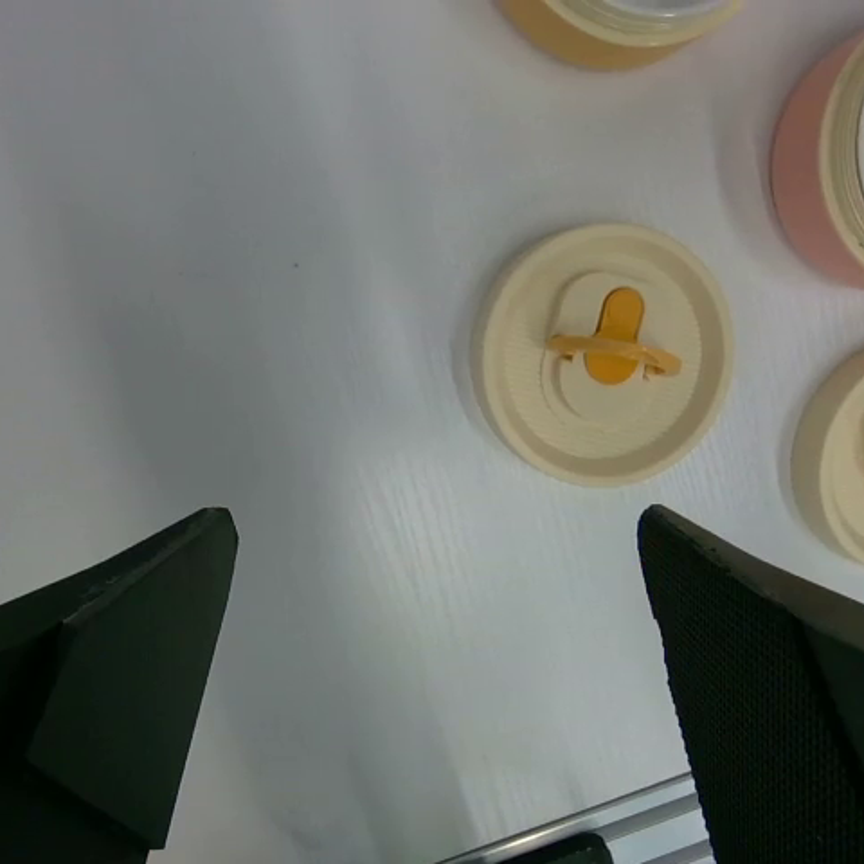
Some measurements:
remaining stroke from the gripper tips to the pink bowl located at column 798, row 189: 191 millimeters
